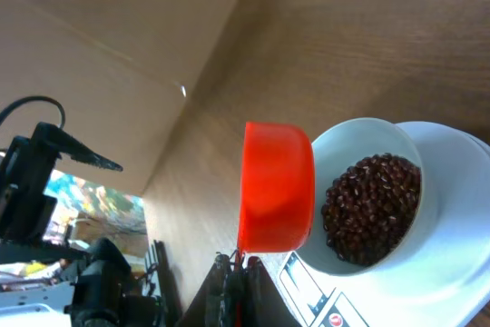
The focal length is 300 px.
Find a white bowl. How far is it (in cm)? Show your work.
Pixel: (364, 137)
Edges: (361, 272), (383, 120)
Span in the image = √((383 − 361)² + (272 − 120)²) = 154 px
Actual span ≈ 11.5 cm
Distance from the camera = focal length × actual span / span in the image = 300 × 11.5 / 154 = 22.4 cm
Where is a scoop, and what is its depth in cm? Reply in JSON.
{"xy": [277, 205], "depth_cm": 9.3}
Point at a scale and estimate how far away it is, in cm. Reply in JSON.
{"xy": [432, 292], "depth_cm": 19.4}
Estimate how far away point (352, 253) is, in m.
0.234
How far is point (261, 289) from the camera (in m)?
0.069
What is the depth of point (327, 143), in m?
0.259
